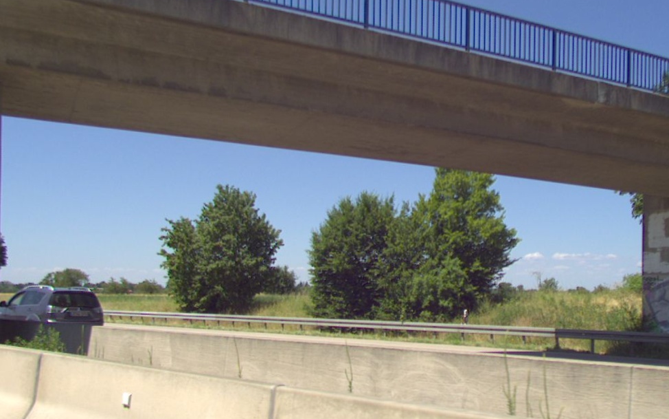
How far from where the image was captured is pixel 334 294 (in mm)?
35273

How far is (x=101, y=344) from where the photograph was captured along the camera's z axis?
10.5m

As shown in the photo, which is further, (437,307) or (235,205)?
(235,205)

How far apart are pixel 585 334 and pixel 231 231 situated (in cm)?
2716

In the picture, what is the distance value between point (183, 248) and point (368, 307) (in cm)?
1689

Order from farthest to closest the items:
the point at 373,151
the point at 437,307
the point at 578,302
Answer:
the point at 437,307, the point at 578,302, the point at 373,151

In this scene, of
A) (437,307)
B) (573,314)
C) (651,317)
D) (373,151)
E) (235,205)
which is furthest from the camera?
(235,205)

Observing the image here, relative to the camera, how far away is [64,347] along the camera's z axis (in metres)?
11.4

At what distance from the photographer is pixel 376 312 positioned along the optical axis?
34.0 metres

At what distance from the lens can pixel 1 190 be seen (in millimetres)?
12229

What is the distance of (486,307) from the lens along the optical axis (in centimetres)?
3159

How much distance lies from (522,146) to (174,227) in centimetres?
3431

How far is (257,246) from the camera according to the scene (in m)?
46.3

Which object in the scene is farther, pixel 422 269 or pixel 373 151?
pixel 422 269

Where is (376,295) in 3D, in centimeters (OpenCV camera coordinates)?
(209, 415, 3373)

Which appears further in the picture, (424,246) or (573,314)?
(424,246)

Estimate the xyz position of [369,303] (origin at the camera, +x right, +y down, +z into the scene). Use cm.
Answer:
(178, 464, 3433)

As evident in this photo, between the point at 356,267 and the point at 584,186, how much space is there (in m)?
15.1

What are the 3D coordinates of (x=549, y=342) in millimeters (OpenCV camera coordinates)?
(8401, 5027, 25796)

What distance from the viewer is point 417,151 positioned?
1755cm

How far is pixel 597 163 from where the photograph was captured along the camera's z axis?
60.7 feet

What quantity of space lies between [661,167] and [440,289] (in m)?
14.2

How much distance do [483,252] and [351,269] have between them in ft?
22.1
